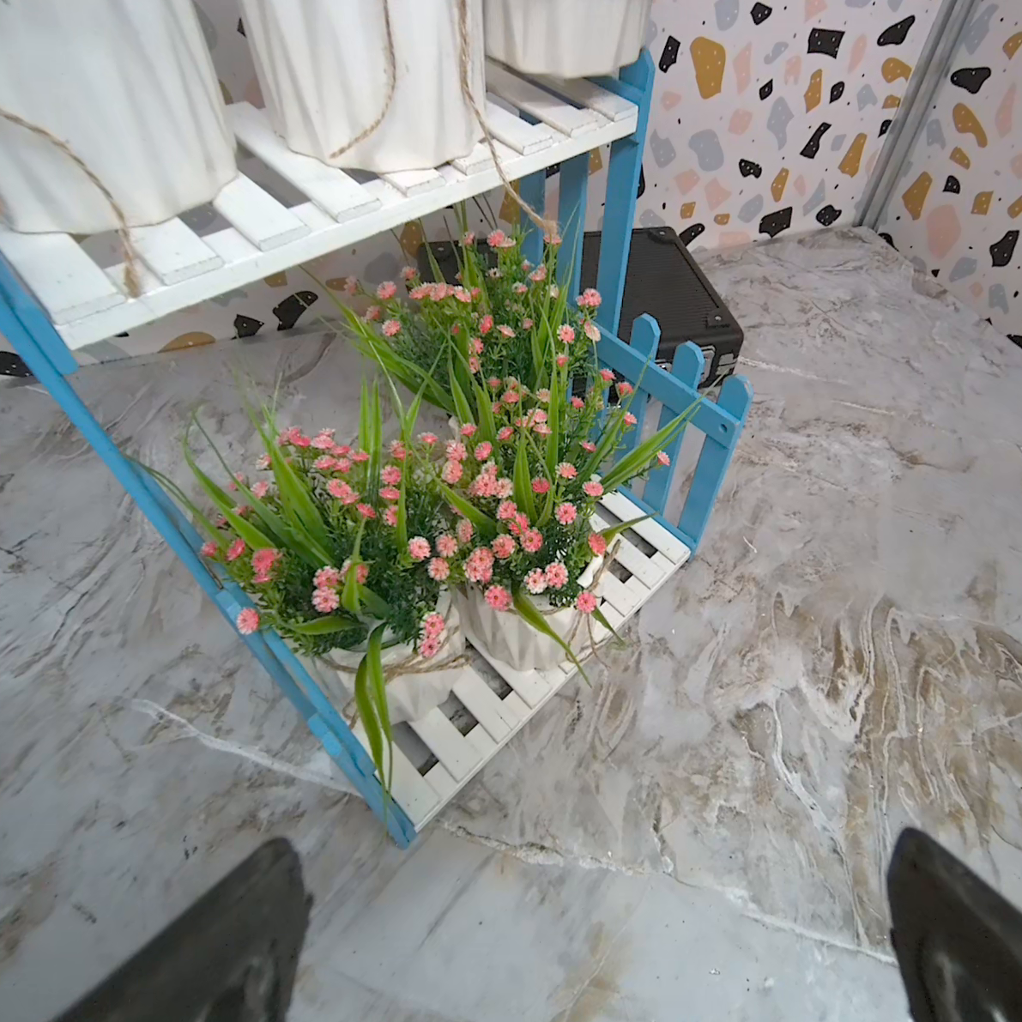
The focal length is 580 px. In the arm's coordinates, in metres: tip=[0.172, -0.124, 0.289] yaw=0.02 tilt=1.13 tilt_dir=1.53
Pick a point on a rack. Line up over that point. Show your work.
Rack: at (47, 294)
Going straight down, the gripper lands at: (530, 961)
Error right in the picture ≈ -0.163 m
Error up in the picture ≈ 0.139 m
Picture right, in the arm's axes = (cos(yaw), sin(yaw)) = (cos(0.02), sin(0.02)) = (1.000, 0.020)
Picture up, in the arm's axes = (-sin(yaw), cos(yaw)) = (-0.020, 1.000)
Move = error right × picture right + error up × picture up = -0.163 × (1.000, 0.020) + 0.139 × (-0.020, 1.000) = (-0.166, 0.136) m
Goal = tip + move = (0.172, -0.124) + (-0.166, 0.136) = (0.006, 0.012) m
Length of the move = √((-0.166)² + 0.136²) = 0.215 m
Lined up before the move (within 0.02 m)? 0.215 ≥ 0.02, so no
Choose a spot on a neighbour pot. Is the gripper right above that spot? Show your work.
Neighbour pot: at (99, 69)
Going straight down, the gripper lands at: (530, 961)
Error right in the picture ≈ -0.147 m
Error up in the picture ≈ 0.181 m
Picture right, in the arm's axes = (cos(yaw), sin(yaw)) = (cos(0.02), sin(0.02)) = (1.000, 0.020)
Picture up, in the arm's axes = (-sin(yaw), cos(yaw)) = (-0.020, 1.000)
Move = error right × picture right + error up × picture up = -0.147 × (1.000, 0.020) + 0.181 × (-0.020, 1.000) = (-0.151, 0.178) m
Goal = tip + move = (0.172, -0.124) + (-0.151, 0.178) = (0.021, 0.054) m
Length of the move = √((-0.151)² + 0.178²) = 0.233 m
Lined up (within 0.02 m)? 0.233 ≥ 0.02, so no
